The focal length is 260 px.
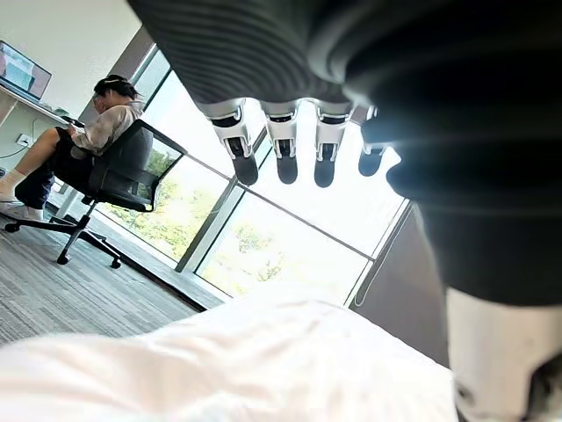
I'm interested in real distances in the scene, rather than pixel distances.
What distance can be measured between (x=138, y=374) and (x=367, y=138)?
0.235 m

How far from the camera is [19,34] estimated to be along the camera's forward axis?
1.767 meters

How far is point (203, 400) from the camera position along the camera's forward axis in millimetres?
209

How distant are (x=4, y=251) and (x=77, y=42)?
1738 millimetres

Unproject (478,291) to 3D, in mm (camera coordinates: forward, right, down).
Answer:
(68, 48, 18)

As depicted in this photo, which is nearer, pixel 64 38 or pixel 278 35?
pixel 278 35

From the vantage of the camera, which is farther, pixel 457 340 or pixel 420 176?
pixel 457 340

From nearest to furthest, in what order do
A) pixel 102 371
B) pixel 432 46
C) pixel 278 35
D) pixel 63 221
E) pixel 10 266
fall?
pixel 432 46 < pixel 278 35 < pixel 102 371 < pixel 10 266 < pixel 63 221

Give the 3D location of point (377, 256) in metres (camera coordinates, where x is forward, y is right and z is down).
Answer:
(2.225, 0.745, 0.310)

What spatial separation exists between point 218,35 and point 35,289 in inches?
64.50

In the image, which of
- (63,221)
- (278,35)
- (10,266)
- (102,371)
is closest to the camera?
(278,35)

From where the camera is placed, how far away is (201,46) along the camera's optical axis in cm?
8.1

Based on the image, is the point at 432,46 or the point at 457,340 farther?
the point at 457,340

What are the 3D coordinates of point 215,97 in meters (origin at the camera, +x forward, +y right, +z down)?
(0.101, -0.028, -0.046)

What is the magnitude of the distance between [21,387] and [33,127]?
2695 millimetres

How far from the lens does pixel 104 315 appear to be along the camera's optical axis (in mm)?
1306

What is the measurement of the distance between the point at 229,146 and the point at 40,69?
2682 millimetres

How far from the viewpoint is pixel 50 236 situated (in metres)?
1.652

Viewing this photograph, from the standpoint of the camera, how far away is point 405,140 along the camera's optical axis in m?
0.061

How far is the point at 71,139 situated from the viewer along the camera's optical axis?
1.534 m

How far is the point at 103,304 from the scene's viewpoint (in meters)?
1.377

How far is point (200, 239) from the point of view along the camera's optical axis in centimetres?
239.2

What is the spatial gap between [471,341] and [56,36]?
2.928m
